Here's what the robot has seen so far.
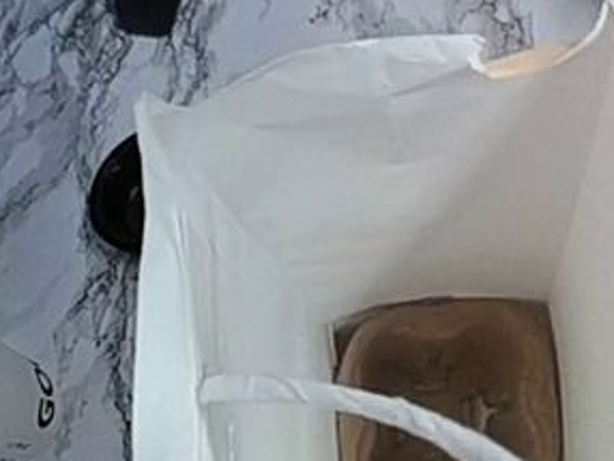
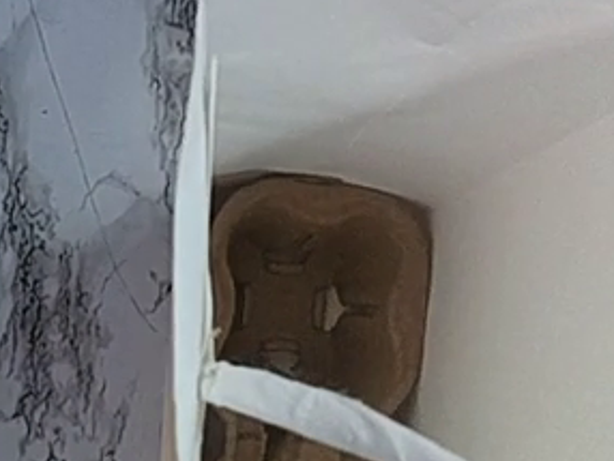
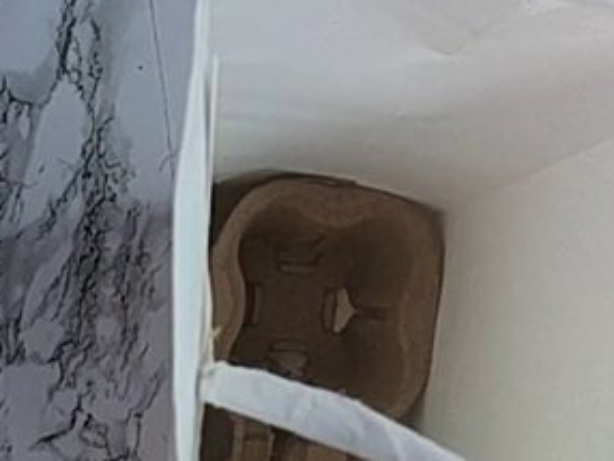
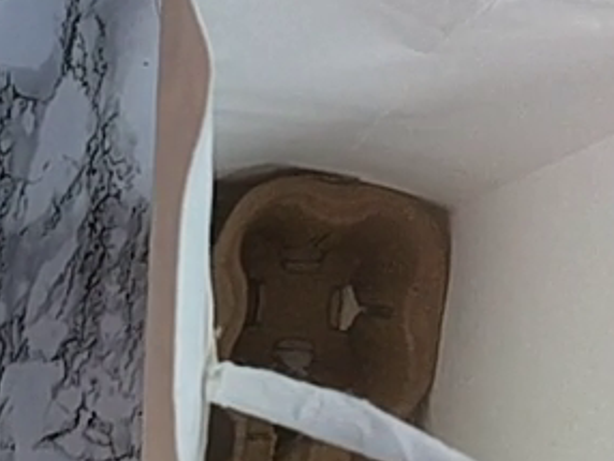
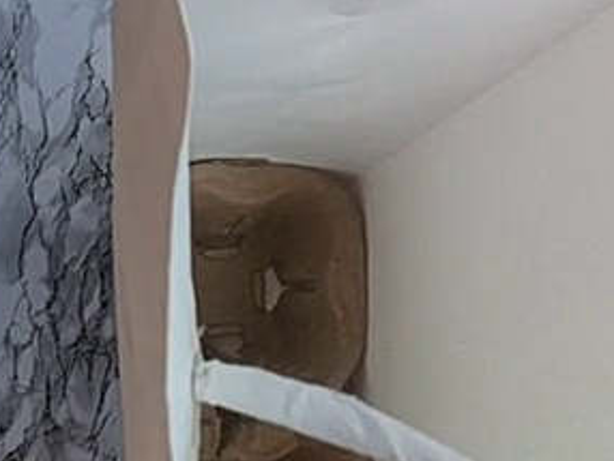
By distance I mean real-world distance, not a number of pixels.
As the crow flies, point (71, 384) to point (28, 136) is 131 millimeters.
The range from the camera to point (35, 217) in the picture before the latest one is 328 millimeters.
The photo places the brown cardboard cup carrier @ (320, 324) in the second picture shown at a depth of 317 millimeters.
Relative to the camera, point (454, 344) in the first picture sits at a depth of 343 millimeters.
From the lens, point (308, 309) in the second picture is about 317 millimeters away.
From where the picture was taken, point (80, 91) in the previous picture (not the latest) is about 339 millimeters away.
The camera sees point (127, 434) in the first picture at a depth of 413 millimeters.
